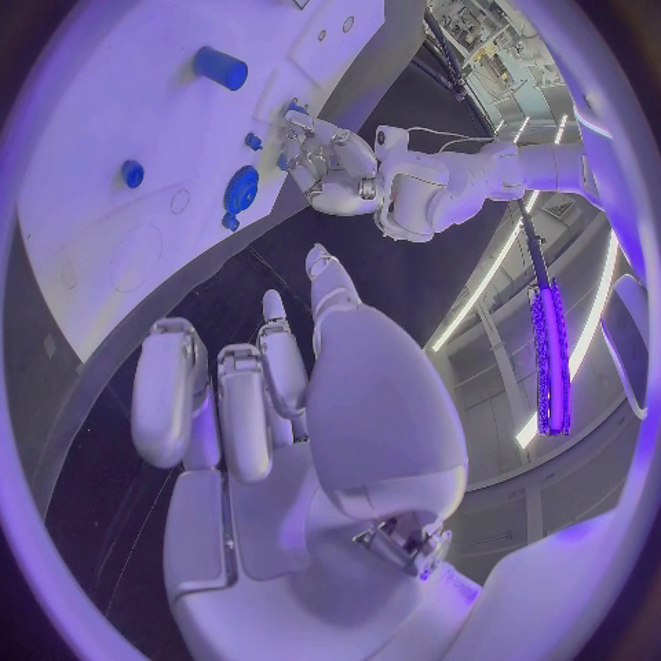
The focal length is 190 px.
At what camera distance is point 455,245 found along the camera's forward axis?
3.307 feet

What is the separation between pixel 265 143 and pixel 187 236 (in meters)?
0.14

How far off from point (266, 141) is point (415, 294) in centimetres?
115.0

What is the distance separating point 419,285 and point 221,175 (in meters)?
1.20

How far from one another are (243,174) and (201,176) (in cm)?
6.5

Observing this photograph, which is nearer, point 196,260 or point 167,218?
point 167,218

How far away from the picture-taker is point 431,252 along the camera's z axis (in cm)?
102.7

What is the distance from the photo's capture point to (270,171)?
264 millimetres

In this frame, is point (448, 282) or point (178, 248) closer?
point (178, 248)

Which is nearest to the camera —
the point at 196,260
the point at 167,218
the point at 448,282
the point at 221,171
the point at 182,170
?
the point at 182,170

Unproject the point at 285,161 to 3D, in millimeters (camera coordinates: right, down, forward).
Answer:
(-63, -222, 254)

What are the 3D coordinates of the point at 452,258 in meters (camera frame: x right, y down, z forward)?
(0.862, -0.389, 1.039)

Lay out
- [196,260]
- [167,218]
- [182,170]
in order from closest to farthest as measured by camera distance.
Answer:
[182,170]
[167,218]
[196,260]

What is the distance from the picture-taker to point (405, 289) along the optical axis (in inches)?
43.88

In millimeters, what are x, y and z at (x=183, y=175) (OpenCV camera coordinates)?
(-121, -107, 111)

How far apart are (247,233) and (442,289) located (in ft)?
4.09

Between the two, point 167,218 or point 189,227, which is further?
point 189,227

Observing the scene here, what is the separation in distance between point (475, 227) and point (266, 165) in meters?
1.40

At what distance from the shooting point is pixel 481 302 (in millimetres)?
2128

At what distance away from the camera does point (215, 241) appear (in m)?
0.25

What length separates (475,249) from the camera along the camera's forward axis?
3.331ft

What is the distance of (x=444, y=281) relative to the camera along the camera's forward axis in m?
1.09

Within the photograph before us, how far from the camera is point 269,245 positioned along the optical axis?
2.826 feet
